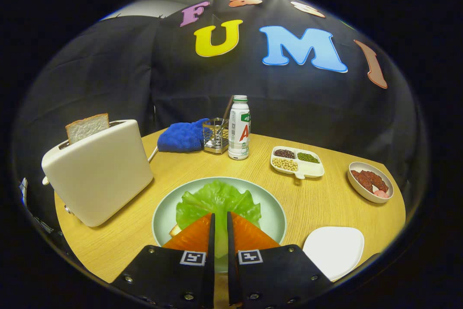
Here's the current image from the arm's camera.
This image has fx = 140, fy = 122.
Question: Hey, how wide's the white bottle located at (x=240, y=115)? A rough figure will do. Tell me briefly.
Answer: Just about 6 cm.

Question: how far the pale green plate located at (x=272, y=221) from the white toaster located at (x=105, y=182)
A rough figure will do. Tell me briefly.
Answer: I get 28 cm.

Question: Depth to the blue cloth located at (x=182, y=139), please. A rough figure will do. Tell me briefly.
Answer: Maybe 43 cm.

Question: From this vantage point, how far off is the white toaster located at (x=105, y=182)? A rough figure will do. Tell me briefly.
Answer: About 17 cm.

